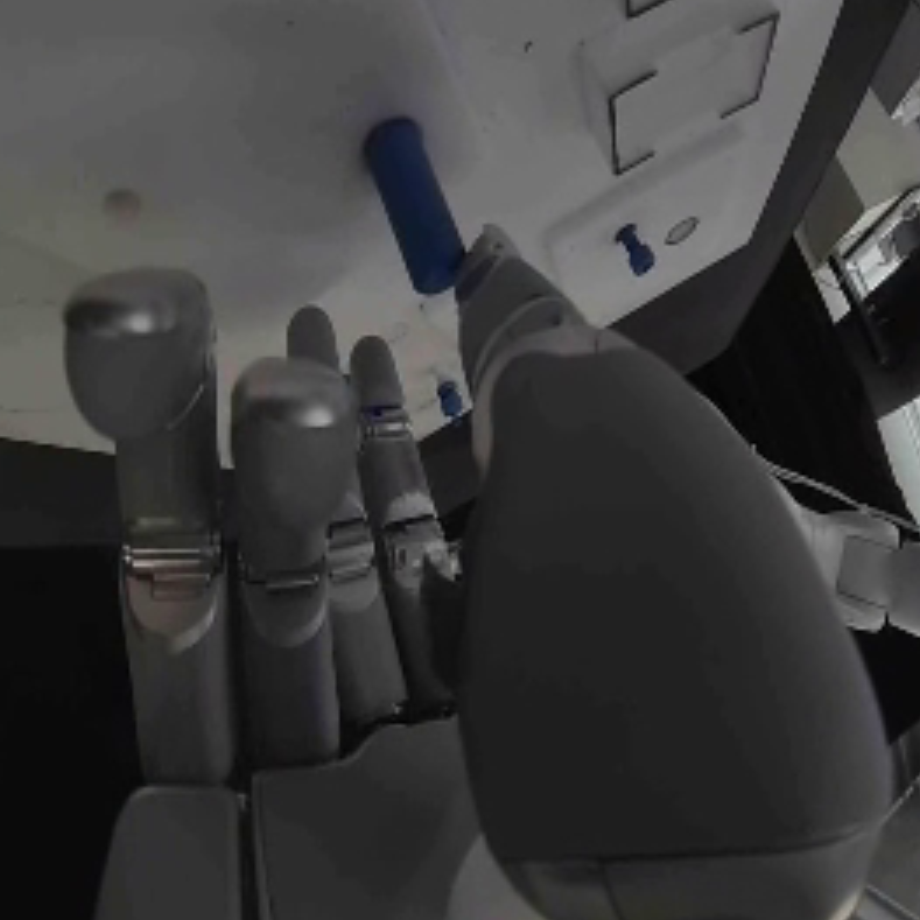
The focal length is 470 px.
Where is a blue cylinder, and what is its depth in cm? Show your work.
Pixel: (432, 246)
Edges: (386, 125), (447, 289)
Size in the image = √((447 - 386)² + (289 - 125)²) = 175 px
Real size ≈ 4.1 cm
Depth = focal length × real size / size in the image = 470 × 4.1 / 175 = 11.0 cm
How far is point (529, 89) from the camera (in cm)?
14.1
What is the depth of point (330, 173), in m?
0.12
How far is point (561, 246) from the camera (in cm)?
22.3
